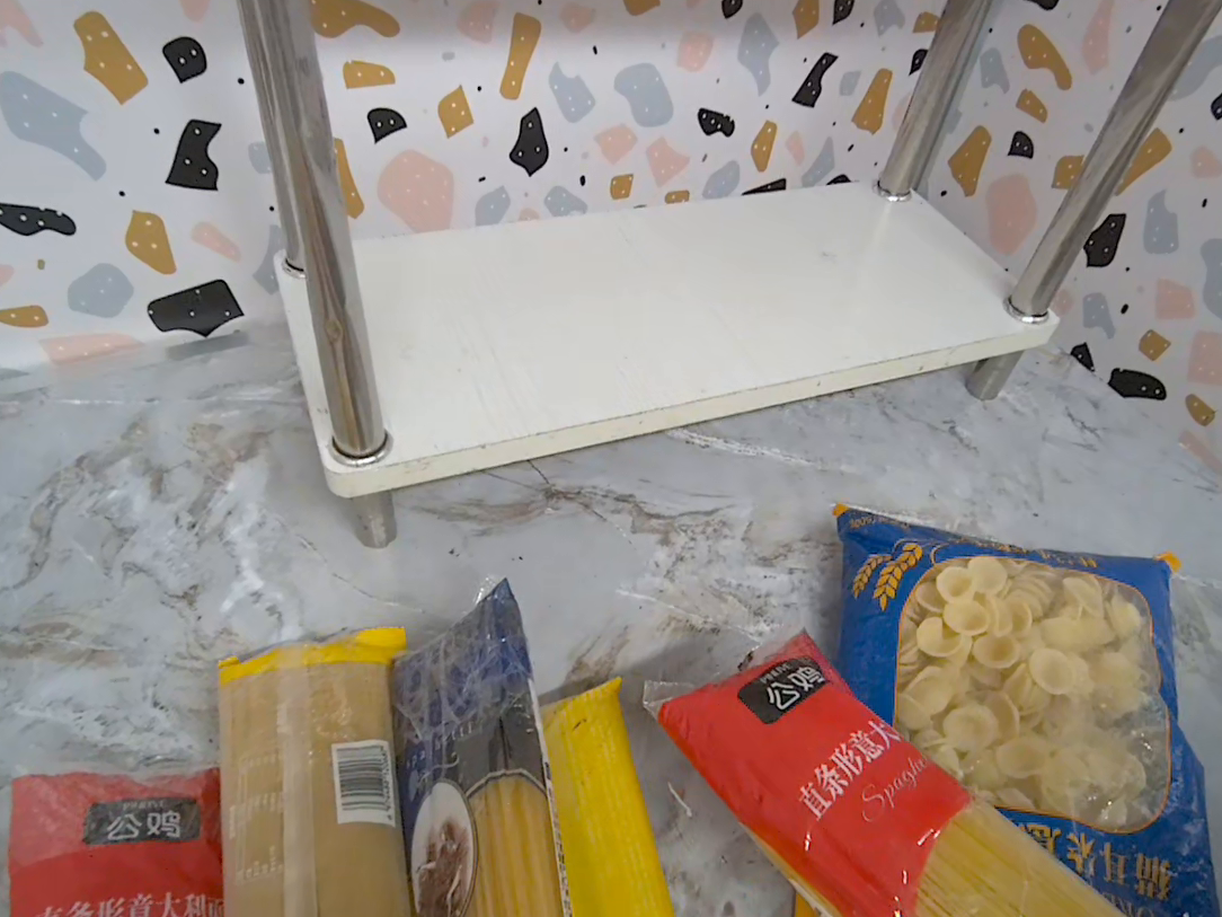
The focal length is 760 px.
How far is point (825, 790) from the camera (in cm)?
27.5
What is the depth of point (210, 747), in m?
0.35
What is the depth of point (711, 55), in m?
0.60
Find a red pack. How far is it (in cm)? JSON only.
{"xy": [822, 779], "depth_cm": 27.8}
